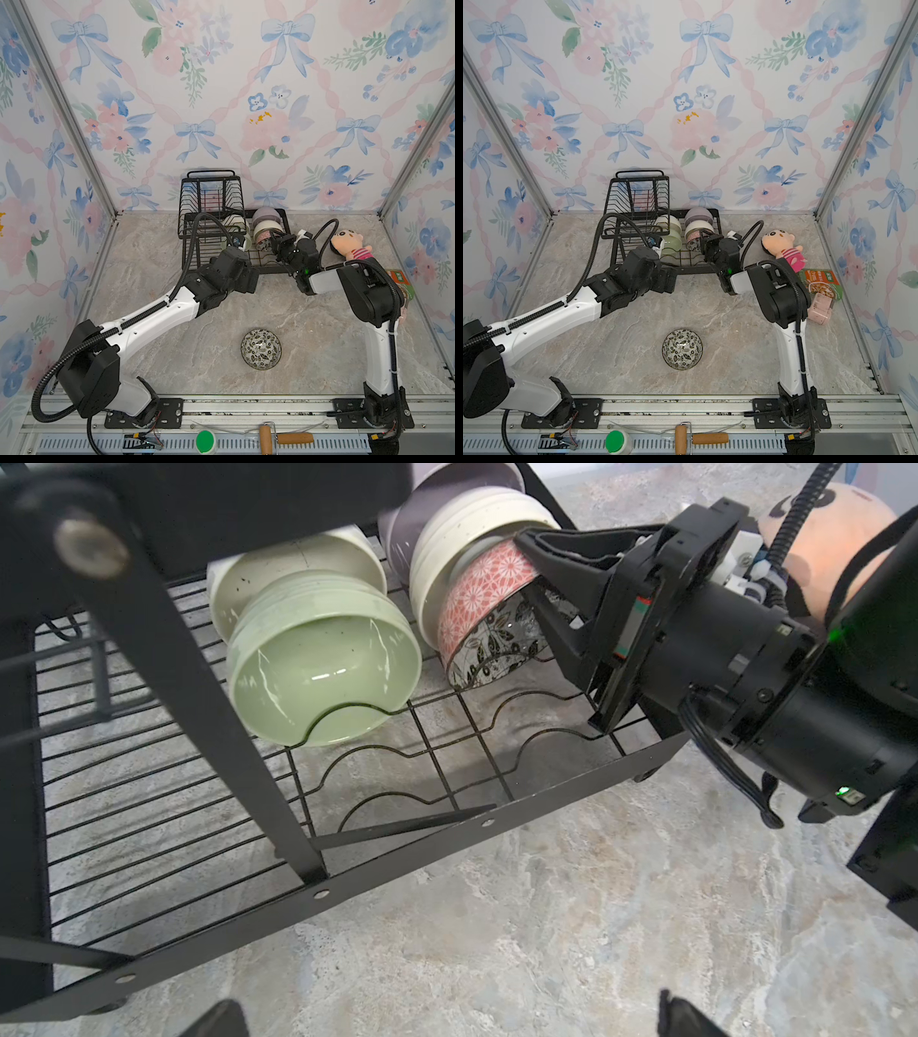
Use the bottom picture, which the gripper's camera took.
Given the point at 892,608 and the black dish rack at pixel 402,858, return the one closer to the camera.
the point at 892,608
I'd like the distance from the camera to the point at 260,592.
24.1 cm
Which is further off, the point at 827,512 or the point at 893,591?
the point at 827,512
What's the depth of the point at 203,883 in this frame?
27.2 cm
